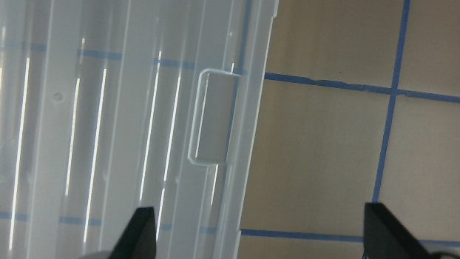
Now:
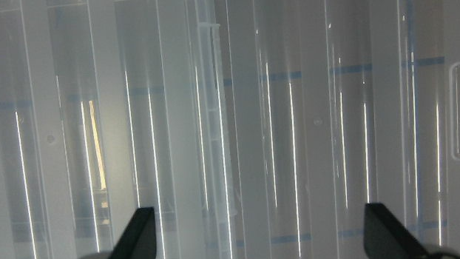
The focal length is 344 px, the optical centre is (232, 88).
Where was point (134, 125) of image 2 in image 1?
out of view
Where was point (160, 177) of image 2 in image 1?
out of view
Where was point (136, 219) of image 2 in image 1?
on the gripper
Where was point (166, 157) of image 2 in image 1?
out of view
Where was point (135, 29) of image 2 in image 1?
out of view
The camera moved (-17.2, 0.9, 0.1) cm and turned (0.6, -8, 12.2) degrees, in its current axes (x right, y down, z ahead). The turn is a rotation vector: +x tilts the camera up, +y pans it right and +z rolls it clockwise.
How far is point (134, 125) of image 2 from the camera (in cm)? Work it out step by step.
Same point in image 1: out of view, so can't triangulate
Depth by eye ~ 48.1 cm
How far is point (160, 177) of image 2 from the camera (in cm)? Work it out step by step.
Same point in image 1: out of view, so can't triangulate
Depth by eye ~ 48.8 cm
